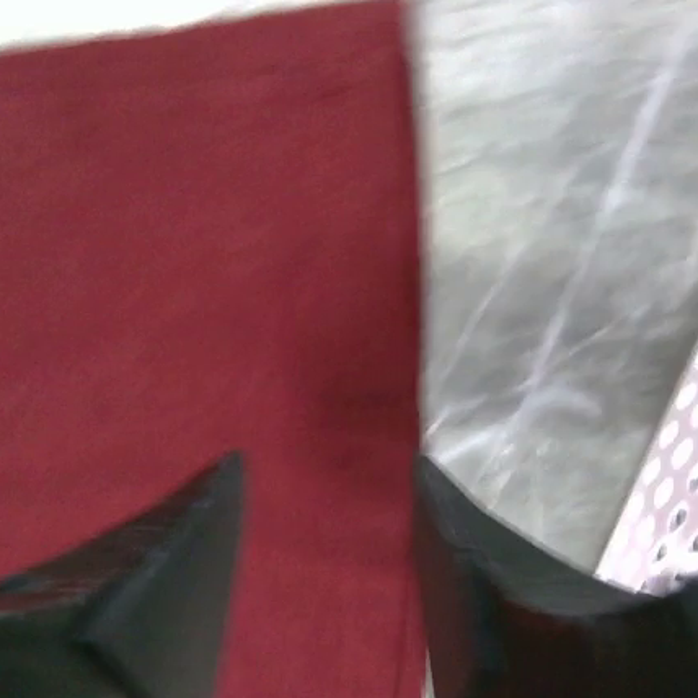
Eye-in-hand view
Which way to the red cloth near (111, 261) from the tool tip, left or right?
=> The answer is left.
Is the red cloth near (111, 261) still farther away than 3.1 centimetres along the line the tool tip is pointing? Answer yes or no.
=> Yes
